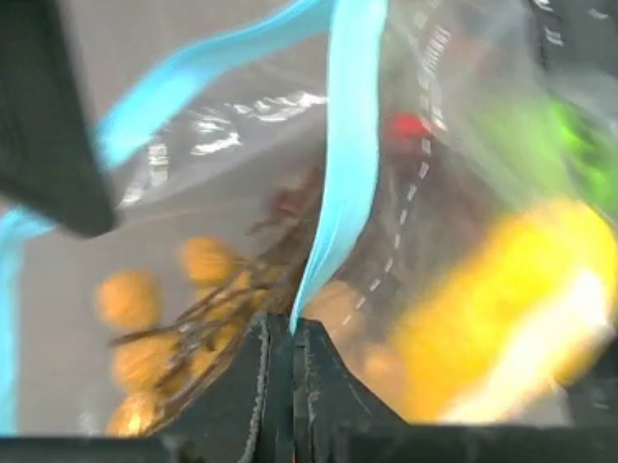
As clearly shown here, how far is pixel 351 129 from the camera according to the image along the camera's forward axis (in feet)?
0.487

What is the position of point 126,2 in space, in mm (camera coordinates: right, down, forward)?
(-135, -169, 479)

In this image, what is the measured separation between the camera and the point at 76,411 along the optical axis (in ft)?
1.648

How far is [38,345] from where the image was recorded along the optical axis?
0.509m

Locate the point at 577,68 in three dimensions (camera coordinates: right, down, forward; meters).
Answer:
(0.165, -0.100, 0.400)

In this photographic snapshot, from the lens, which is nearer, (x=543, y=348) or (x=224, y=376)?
(x=224, y=376)

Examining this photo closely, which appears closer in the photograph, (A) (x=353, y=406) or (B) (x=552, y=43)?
(A) (x=353, y=406)

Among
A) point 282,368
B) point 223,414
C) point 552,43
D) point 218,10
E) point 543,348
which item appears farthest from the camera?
point 218,10

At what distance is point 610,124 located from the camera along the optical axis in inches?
15.54

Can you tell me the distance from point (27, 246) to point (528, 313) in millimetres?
413

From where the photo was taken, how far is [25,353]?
1.682 feet

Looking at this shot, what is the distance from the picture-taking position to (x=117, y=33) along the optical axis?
48.1 centimetres

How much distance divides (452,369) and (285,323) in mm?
106

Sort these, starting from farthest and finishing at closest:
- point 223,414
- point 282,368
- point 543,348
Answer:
point 543,348 > point 282,368 > point 223,414

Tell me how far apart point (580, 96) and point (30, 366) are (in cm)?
44.9

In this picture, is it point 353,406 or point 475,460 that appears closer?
point 475,460

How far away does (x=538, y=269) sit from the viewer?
0.232 metres

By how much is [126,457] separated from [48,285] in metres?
0.511

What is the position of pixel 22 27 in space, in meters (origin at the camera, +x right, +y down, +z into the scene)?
(-0.078, -0.055, 0.175)

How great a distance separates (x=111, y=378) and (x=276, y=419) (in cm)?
44.0

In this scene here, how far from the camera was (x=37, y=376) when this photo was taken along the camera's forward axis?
0.511 m

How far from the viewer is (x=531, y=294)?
0.748 ft
